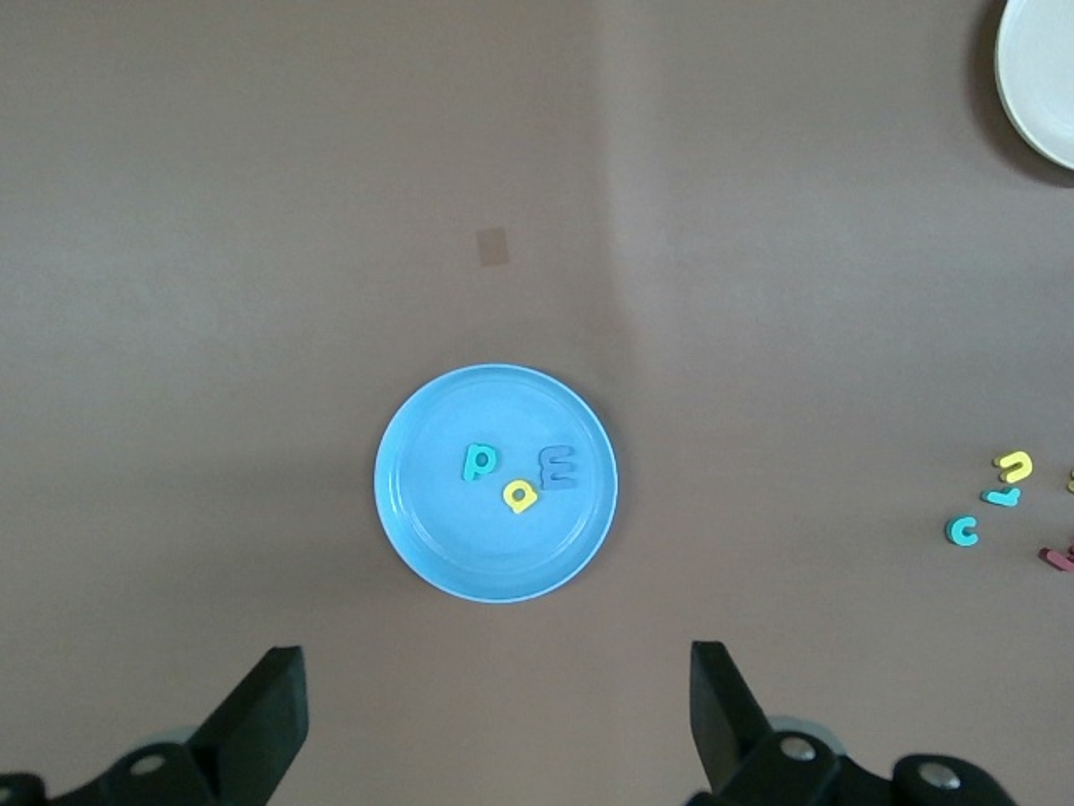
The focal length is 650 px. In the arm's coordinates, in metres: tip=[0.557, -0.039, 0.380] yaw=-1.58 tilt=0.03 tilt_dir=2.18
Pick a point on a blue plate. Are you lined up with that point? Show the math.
Blue plate: pixel (494, 479)
Going straight down, the gripper lands at: (541, 437)
Offset right in the picture ≈ -0.041 m
Offset up in the picture ≈ -0.035 m
Picture right, in the arm's axes = (cos(yaw), sin(yaw)) = (cos(-1.58), sin(-1.58)) = (-0.009, -1.000)
Picture up, in the arm's axes = (-sin(yaw), cos(yaw)) = (1.000, -0.009)
Move = offset right × picture right + offset up × picture up = -0.041 × (-0.009, -1.000) + (-0.035) × (1.000, -0.009) = (-0.035, 0.041) m
Goal = tip + move = (0.557, -0.039) + (-0.035, 0.041) = (0.522, 0.002) m
Distance to move = √((-0.035)² + 0.041²) = 0.054 m
Lined up (within 0.02 m)? 0.054 ≥ 0.02, so no
